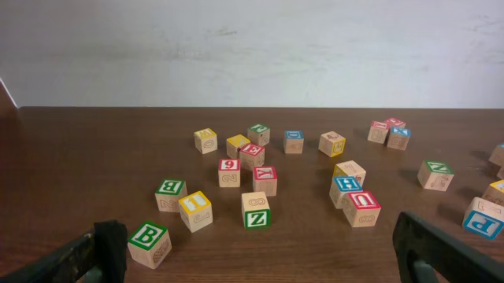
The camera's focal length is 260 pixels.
Alignment to the ladybug-marked cube at pixel (150, 243), two components please: lateral and vertical. I need it in centimetres. No need to be exact.
10 centimeters to the left, 13 centimeters down
What distance lies between the blue-lettered cube at pixel (483, 217) and the tips of the gripper? I need it in centimetres. No need to be exact.
34 centimeters
How much more forward travel do the fingers need to be level with the ladybug-marked cube at pixel (150, 243)? I need it in centimetres. No need to be exact.
11 centimeters
